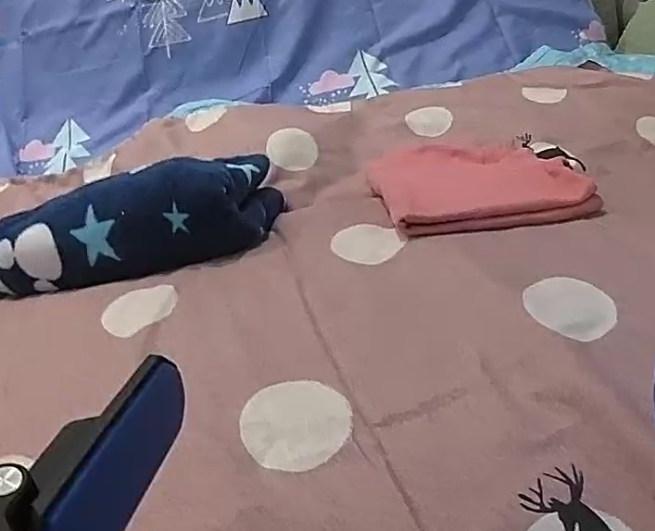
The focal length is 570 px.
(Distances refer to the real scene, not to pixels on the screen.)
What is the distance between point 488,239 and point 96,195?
0.37 metres

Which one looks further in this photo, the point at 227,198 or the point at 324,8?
the point at 324,8

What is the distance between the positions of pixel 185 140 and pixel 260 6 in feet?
1.42

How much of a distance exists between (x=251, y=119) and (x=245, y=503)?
599mm

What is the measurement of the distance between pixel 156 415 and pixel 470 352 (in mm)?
275

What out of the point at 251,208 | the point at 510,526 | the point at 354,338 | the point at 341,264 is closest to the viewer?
the point at 510,526

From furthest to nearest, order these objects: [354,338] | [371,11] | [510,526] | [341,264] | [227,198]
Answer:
[371,11]
[227,198]
[341,264]
[354,338]
[510,526]

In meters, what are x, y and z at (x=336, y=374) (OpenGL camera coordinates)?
(0.005, -0.070, -0.363)

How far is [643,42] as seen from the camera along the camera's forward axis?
104.3 centimetres

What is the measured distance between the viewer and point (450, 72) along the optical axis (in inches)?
41.55

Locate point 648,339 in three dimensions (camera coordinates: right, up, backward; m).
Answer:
(0.203, -0.053, -0.324)

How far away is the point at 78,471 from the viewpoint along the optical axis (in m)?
0.08

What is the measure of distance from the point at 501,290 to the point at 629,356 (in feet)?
0.34

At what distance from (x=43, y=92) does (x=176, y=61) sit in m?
0.29

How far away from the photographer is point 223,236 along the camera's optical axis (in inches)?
20.55

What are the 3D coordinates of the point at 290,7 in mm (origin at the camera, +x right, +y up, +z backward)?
(-87, 509, -1056)

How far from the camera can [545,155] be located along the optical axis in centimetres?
67.7

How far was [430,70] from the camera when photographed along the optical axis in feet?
3.48

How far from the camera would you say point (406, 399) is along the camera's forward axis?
1.099 feet

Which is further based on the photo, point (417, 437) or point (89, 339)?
point (89, 339)

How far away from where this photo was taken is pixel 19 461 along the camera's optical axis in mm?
325

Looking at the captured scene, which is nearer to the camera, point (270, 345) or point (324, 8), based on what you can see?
point (270, 345)

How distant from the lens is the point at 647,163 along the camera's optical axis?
25.33 inches
